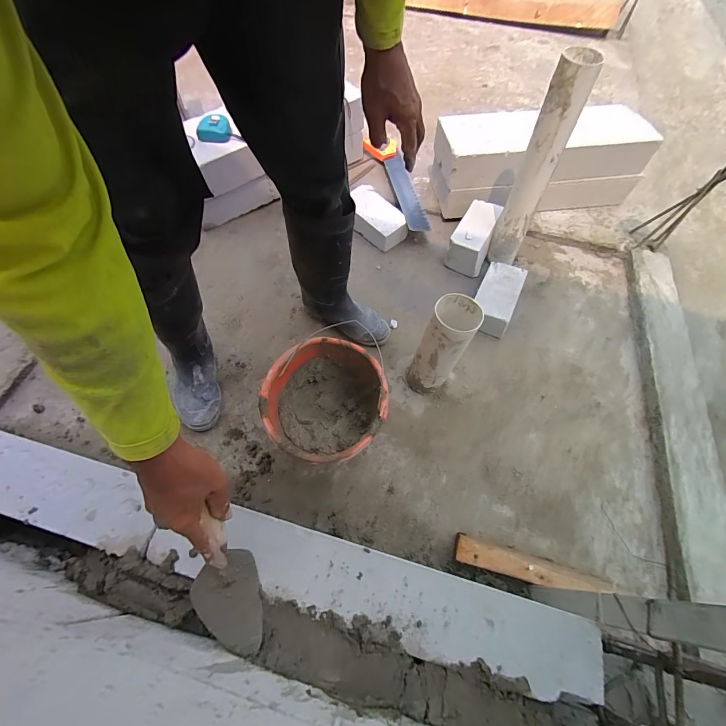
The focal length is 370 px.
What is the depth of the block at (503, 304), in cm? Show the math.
Endpoints: (509, 264), (483, 333)
Real size ≈ 19.6 cm
Size in the image = √((509 − 483)² + (333 − 264)²) = 74 px
Depth = focal length × real size / size in the image = 370 × 19.6 / 74 = 98.0 cm
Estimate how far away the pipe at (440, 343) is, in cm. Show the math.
Endpoints: (468, 295), (419, 392)
Real size ≈ 23.0 cm
Size in the image = √((468 − 419)² + (392 − 295)²) = 109 px
Depth = focal length × real size / size in the image = 370 × 23.0 / 109 = 78.1 cm
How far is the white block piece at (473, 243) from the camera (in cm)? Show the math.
Endpoints: (483, 201), (458, 273)
Real size ≈ 22.1 cm
Size in the image = √((483 − 458)² + (273 − 201)²) = 76 px
Depth = focal length × real size / size in the image = 370 × 22.1 / 76 = 107.6 cm
